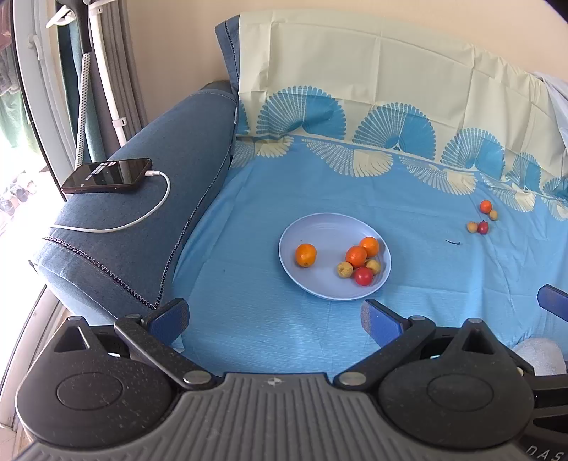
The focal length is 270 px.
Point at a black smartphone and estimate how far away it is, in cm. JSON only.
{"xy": [113, 175], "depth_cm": 34.5}
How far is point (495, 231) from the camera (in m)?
0.504
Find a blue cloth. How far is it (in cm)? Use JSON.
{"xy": [253, 321], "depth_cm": 37.5}
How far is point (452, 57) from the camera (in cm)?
51.4
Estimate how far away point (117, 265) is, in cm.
28.3
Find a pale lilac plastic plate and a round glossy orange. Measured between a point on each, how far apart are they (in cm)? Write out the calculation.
Pale lilac plastic plate: pixel (332, 232), depth ~ 49.7 cm
Round glossy orange: pixel (306, 253), depth ~ 42.8 cm
Gap across the image ~ 6.7 cm
Depth gap = 49.7 - 42.8 = 6.9 cm
Distance = sqrt(gap across the image**2 + depth gap**2) = sqrt(6.7**2 + 6.9**2) = 9.6 cm
